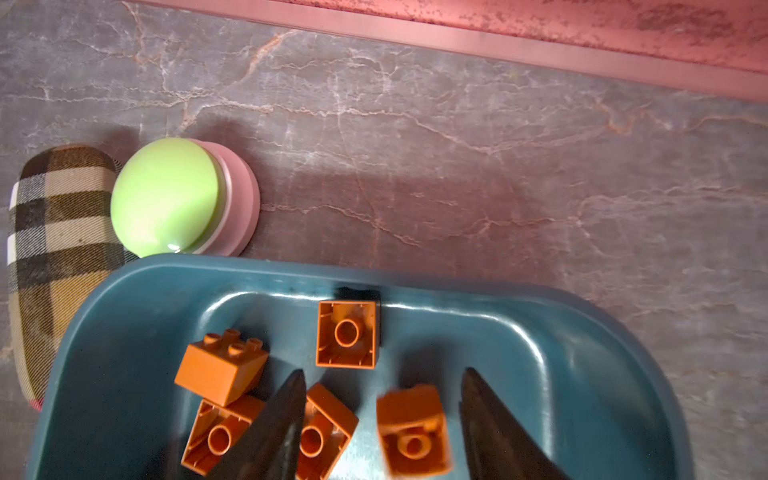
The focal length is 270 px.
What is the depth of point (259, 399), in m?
0.165
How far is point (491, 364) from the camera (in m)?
0.152
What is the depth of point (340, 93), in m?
0.195
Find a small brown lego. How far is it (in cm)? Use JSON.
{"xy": [412, 422], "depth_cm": 11.5}
